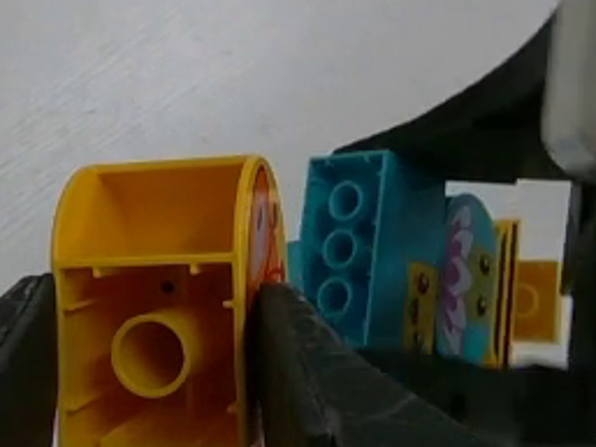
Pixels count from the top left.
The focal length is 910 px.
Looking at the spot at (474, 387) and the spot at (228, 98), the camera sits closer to the spot at (474, 387).
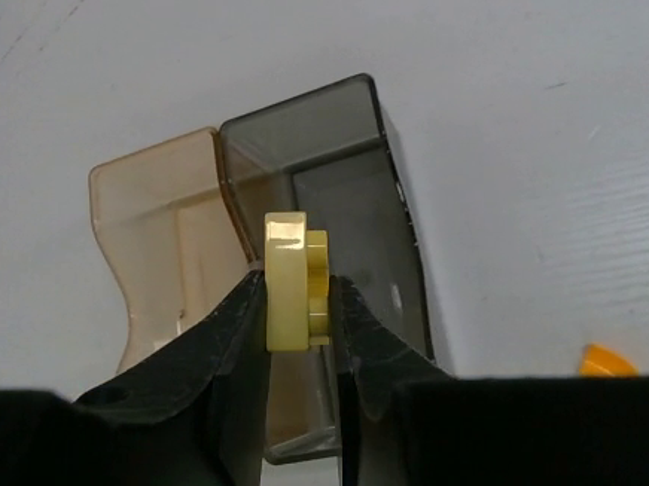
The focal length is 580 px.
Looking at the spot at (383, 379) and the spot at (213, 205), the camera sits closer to the spot at (383, 379).
